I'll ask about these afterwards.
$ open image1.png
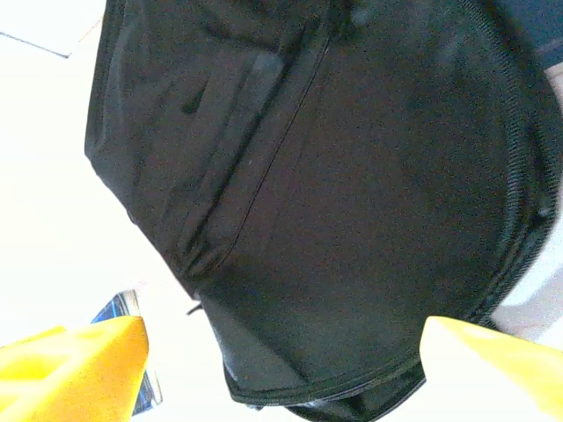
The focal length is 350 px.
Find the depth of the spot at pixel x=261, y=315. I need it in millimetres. Approximately 245mm.
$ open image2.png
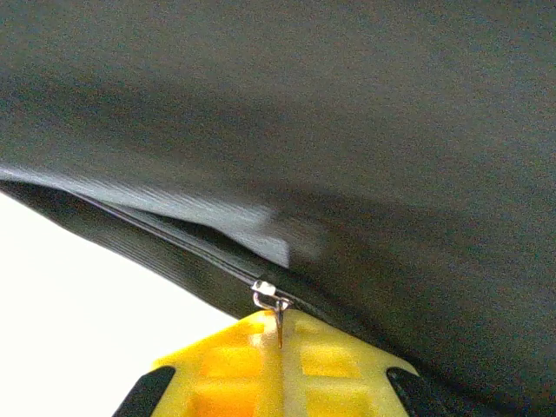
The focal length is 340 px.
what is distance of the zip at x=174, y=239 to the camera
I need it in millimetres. Approximately 121mm.
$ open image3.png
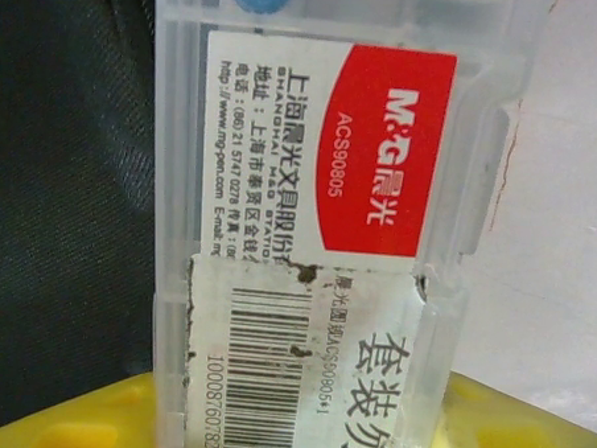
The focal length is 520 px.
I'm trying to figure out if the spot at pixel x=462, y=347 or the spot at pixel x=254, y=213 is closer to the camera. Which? The spot at pixel x=254, y=213.
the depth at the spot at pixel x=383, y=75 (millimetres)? Approximately 56mm.
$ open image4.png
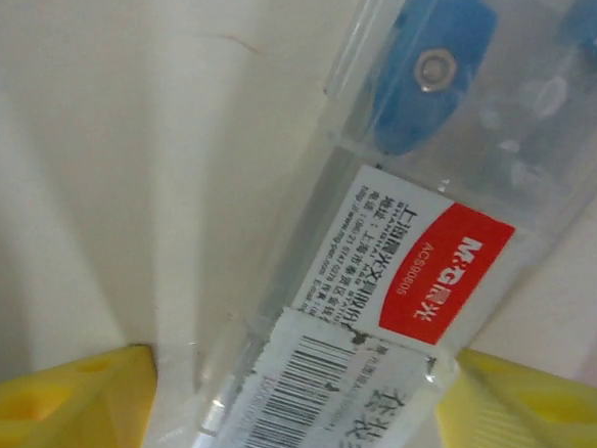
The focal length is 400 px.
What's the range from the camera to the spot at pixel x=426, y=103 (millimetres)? Approximately 71mm.
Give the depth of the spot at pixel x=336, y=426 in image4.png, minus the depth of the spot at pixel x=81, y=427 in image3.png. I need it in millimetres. 21mm.
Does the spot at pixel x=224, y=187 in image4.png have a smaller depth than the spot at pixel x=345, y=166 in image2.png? Yes.
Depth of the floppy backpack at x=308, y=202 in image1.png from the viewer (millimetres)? Approximately 238mm.
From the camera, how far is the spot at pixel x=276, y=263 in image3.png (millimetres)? Approximately 65mm.
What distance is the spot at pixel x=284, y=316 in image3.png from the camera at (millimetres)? Approximately 68mm.
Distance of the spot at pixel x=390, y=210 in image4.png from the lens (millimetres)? Approximately 74mm.
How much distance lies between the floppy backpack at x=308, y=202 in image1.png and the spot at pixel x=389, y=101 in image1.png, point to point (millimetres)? Approximately 82mm.
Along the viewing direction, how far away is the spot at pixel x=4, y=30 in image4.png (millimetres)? Approximately 64mm.
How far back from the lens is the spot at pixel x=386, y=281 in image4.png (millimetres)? Approximately 78mm.
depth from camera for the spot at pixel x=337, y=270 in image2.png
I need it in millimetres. Approximately 112mm.
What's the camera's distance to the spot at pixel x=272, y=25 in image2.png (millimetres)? Approximately 111mm.
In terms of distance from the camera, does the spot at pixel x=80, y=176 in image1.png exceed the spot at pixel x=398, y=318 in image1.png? Yes.
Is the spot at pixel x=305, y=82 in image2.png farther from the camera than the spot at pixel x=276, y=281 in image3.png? Yes.
